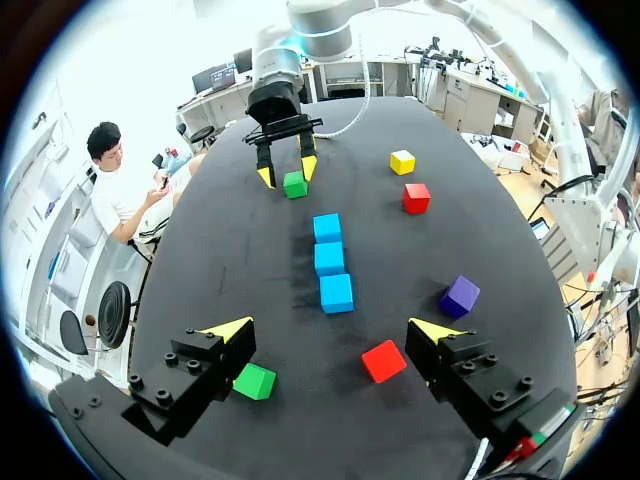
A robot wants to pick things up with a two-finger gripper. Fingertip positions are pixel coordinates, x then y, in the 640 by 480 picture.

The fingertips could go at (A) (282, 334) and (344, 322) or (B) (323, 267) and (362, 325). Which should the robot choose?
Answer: B

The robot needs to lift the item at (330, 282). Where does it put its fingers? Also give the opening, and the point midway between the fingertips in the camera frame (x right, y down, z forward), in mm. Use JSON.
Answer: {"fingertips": [[313, 299], [361, 295]], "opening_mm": 52, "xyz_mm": [8, 56, 218]}

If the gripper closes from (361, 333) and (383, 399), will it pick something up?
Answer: Yes

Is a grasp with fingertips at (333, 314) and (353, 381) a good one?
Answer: No

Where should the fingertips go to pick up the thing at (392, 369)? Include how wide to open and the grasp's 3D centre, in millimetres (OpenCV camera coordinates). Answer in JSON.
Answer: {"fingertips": [[356, 376], [404, 348]], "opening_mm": 53, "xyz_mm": [49, 112, 174]}

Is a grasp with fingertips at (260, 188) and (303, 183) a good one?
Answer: No

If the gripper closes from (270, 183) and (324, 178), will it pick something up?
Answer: No

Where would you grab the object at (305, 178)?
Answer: [[276, 185], [323, 179]]

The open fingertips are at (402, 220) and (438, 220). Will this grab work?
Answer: No

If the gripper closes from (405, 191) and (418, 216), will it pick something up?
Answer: Yes

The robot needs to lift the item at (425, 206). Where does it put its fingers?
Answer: [[397, 203], [430, 202]]

